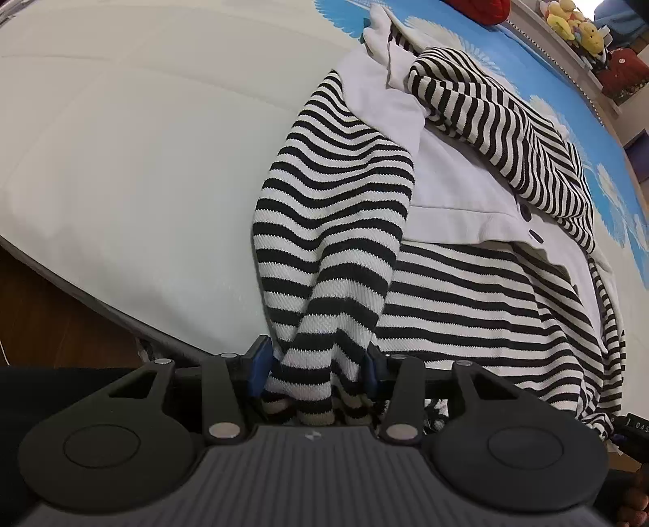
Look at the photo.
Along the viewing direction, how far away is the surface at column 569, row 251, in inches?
11.8 inches.
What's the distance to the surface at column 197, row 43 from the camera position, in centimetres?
23.8 centimetres.
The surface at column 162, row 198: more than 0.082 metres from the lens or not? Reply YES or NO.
YES.
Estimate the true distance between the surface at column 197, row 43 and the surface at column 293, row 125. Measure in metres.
0.175 metres.
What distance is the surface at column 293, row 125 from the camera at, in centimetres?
21.5 centimetres.
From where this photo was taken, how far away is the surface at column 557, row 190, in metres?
0.286 metres.
